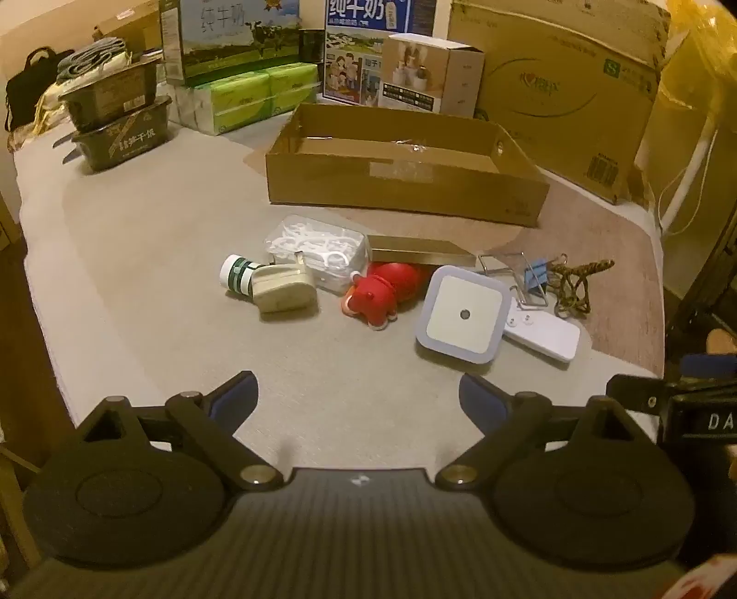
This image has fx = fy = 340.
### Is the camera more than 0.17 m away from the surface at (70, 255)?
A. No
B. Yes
B. Yes

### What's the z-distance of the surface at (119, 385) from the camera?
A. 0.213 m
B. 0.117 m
A. 0.213 m

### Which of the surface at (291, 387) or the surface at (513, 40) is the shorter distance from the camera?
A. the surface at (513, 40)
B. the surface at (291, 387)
B. the surface at (291, 387)

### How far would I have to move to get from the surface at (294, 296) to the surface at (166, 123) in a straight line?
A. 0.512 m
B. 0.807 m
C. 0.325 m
A. 0.512 m

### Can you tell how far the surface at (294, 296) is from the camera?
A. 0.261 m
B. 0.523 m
A. 0.261 m

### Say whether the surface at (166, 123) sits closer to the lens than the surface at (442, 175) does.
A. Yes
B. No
B. No

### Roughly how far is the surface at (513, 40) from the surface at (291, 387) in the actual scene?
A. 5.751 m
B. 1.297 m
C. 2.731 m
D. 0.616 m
D. 0.616 m

